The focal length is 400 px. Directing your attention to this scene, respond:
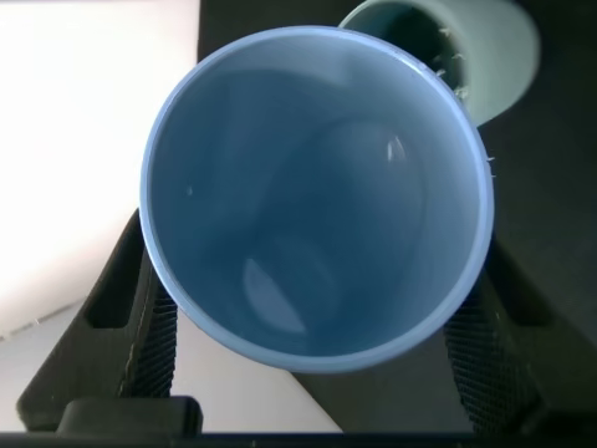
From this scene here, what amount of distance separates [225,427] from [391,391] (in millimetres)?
221

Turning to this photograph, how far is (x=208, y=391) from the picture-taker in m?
0.521

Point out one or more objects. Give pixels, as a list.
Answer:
- blue tumbler (316, 199)

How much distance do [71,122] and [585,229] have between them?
1.446 feet

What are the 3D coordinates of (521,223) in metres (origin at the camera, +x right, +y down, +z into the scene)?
(0.138, 0.000, 0.262)

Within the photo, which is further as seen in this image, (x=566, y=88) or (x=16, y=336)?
(x=16, y=336)

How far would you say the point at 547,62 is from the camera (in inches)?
8.77

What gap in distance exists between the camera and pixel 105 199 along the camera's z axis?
489 mm

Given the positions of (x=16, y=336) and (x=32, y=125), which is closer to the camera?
(x=32, y=125)

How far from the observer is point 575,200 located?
0.238 m

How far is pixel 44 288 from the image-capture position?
524 mm

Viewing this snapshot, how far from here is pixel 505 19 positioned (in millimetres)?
220

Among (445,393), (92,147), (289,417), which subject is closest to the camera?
(445,393)

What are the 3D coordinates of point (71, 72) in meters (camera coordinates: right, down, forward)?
(-0.217, -0.145, 0.364)

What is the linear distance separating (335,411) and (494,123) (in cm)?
38.5

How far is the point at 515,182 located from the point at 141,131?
1.258 feet

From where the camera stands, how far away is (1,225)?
1.392 feet

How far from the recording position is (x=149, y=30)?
38.4cm
